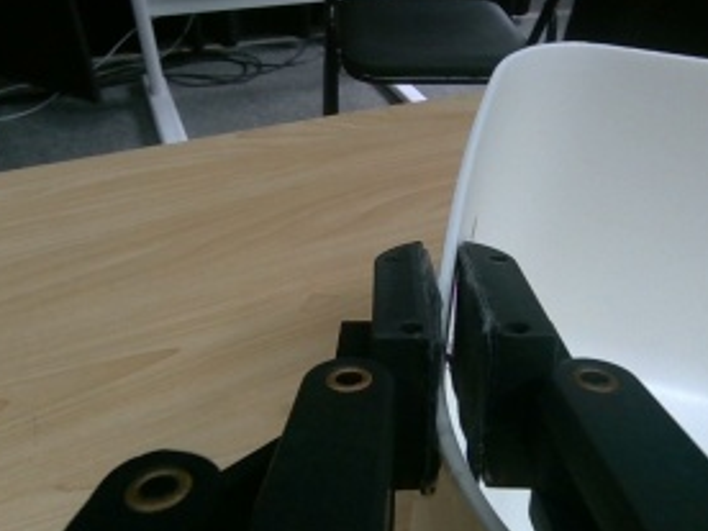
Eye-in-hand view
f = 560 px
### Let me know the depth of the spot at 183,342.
10.8 inches

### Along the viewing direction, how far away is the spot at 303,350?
10.7 inches

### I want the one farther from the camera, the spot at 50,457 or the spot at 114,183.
the spot at 114,183

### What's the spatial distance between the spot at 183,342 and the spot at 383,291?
8.1 inches

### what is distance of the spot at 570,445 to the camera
2.5 inches

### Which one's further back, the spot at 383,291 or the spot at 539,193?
the spot at 539,193

